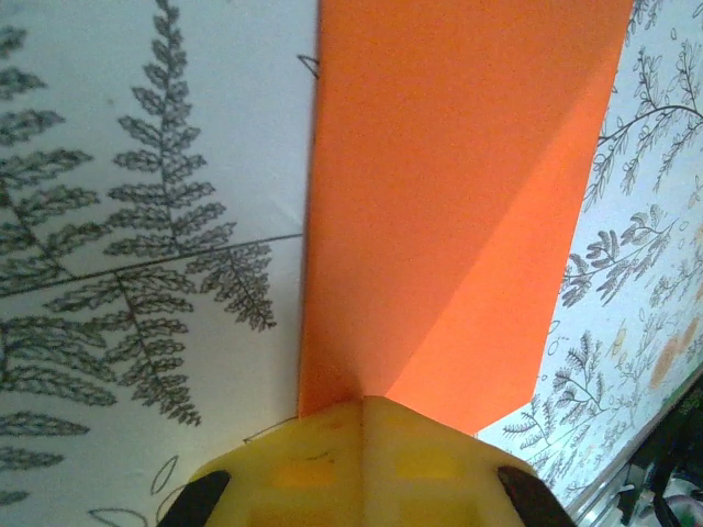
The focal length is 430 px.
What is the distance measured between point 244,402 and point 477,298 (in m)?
0.06

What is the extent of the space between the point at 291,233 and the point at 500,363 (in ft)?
0.28

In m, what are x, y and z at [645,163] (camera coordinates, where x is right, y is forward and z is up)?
(0.104, 0.152, 0.036)

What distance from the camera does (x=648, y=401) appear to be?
0.28 metres

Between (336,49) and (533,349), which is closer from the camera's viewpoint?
(336,49)

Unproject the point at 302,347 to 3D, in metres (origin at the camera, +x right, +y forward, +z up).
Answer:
(-0.010, 0.078, -0.015)

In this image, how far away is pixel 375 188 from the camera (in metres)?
0.08

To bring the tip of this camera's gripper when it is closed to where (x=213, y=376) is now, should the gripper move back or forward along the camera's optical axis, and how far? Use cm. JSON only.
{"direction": "back", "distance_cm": 2.5}

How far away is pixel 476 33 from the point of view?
8.0cm

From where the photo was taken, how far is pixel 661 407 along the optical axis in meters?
0.31

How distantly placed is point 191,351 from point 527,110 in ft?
0.29

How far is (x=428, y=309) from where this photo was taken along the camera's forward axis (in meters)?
0.10

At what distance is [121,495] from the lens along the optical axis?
0.213 feet

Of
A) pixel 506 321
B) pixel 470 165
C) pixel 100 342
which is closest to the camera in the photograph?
pixel 100 342

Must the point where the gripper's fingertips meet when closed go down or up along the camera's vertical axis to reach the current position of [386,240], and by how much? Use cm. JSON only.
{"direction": "up", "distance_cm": 3.9}

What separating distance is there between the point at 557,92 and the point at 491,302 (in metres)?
0.05

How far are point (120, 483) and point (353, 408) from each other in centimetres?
4.1

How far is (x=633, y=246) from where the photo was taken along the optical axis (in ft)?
0.56

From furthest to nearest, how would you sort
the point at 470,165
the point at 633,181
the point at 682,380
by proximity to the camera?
the point at 682,380 > the point at 633,181 > the point at 470,165

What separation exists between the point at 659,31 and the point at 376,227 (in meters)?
0.12

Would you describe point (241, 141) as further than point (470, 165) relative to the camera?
No

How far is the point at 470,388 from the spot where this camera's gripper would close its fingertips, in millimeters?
41

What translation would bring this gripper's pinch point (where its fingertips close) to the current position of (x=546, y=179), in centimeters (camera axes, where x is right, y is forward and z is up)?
(4.8, 1.8, 5.7)

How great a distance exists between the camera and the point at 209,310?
6.5 centimetres

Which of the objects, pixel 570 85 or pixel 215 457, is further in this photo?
pixel 570 85

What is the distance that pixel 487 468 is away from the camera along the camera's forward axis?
6.3 centimetres

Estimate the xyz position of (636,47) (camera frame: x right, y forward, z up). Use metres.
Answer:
(0.081, 0.122, 0.062)
